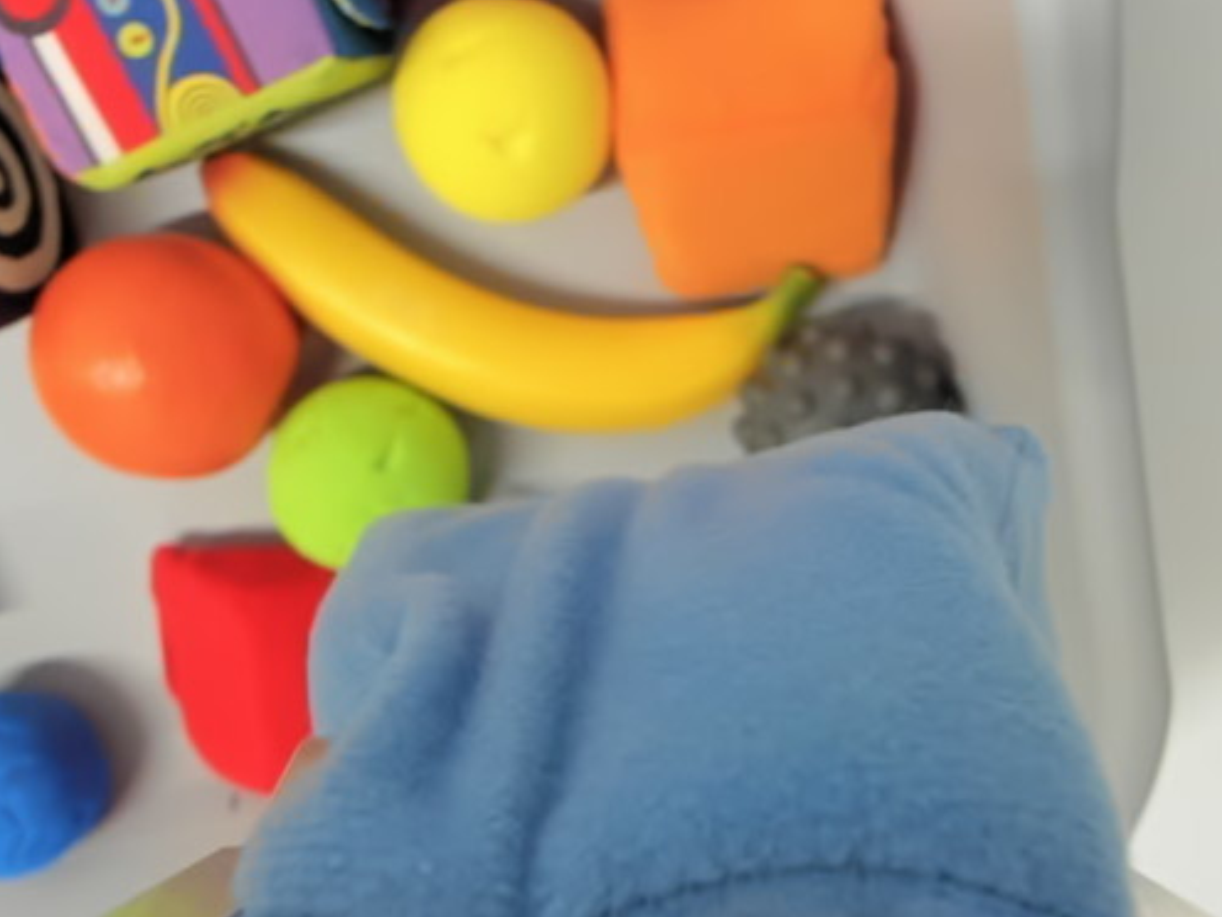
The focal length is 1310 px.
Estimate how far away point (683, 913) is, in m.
0.07
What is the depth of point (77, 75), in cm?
31.2
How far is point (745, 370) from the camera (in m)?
0.39
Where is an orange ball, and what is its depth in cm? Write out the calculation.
Pixel: (166, 343)
Edge pixels: (105, 461), (213, 245)
Span in pixels = √((213 − 105)² + (461 − 245)²) = 241 px
True span ≈ 6.6 cm
Depth = focal length × true span ÷ span in pixels = 1310 × 6.6 ÷ 241 = 35.9 cm
